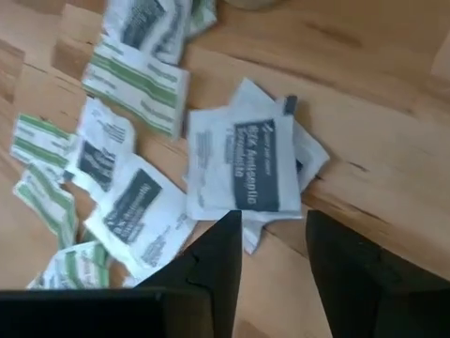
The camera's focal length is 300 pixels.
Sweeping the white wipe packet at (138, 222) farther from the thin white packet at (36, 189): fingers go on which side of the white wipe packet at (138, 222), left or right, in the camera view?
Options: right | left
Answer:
left
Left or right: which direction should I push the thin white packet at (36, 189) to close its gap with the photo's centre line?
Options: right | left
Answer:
right
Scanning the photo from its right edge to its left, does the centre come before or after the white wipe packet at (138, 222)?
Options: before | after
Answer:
before
